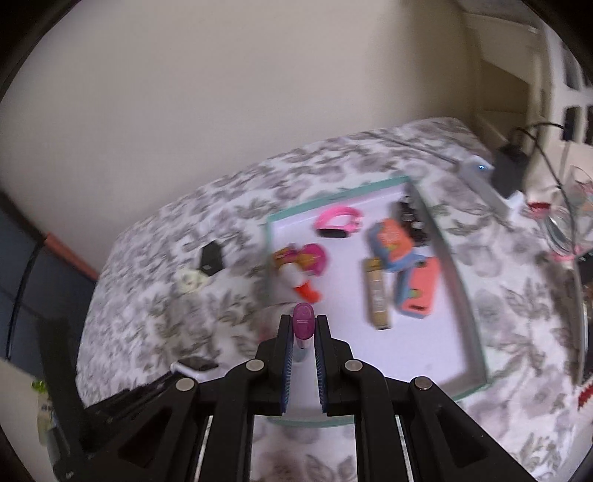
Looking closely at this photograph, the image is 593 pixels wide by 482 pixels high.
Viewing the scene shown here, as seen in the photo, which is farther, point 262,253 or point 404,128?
point 404,128

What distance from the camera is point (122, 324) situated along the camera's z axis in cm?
43.7

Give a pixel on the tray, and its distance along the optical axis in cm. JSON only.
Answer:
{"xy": [463, 292], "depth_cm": 19.5}

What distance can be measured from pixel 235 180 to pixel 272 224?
9.81 inches

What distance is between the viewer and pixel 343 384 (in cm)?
7.1

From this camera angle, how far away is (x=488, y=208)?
0.24m

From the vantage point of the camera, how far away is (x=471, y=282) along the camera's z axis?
8.50 inches

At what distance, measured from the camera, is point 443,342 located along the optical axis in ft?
0.65

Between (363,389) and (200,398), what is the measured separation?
0.05m

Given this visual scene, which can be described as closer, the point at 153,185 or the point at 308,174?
the point at 308,174

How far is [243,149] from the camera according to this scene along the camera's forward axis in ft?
1.71

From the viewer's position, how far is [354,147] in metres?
0.42

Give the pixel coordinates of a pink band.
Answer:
(338, 220)

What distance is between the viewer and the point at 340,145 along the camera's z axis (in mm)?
439

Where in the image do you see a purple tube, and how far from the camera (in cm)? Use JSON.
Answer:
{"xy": [303, 322], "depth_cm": 11.4}

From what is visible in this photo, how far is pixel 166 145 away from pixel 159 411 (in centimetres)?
67.3

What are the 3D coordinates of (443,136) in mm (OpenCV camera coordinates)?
(293, -257, 349)

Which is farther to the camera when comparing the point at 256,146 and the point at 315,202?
the point at 256,146

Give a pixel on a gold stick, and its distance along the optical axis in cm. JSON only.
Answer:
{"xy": [377, 296], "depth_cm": 23.4}

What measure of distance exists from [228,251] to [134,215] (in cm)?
63.7

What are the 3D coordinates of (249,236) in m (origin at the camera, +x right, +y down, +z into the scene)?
(-0.089, -0.044, 0.396)
